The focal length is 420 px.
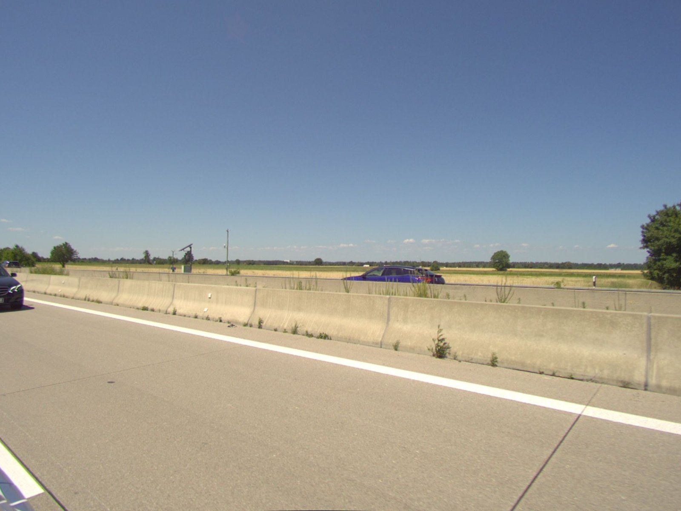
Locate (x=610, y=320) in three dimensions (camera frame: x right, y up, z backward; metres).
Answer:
(3.25, -0.76, -5.29)

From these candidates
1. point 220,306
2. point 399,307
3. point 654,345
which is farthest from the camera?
point 220,306

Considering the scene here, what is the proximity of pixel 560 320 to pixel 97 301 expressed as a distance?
1412 centimetres

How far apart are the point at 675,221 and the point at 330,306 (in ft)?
92.3

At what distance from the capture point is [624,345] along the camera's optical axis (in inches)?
204

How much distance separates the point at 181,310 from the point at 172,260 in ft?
161

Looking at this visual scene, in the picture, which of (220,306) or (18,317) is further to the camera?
(18,317)

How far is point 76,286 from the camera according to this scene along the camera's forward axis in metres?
16.0

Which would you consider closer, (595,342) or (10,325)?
(595,342)

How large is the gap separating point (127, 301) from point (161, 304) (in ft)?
6.68

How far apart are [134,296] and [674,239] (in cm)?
3014

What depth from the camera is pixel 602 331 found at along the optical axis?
5.29 meters

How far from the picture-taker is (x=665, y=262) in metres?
26.9

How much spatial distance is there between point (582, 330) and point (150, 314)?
10.1 m

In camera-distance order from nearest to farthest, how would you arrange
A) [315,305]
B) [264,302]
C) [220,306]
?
[315,305]
[264,302]
[220,306]

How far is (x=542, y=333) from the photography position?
572cm

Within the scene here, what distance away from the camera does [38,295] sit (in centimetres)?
1827

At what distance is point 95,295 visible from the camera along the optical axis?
14.8 meters

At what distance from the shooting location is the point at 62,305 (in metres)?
13.9

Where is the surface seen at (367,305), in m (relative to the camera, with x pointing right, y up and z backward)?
(0.48, -0.84, -7.50)

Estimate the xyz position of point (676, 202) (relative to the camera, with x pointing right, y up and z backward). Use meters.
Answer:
(21.25, 3.26, -27.93)

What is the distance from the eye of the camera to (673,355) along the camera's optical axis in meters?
4.82

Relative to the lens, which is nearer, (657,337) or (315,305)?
(657,337)
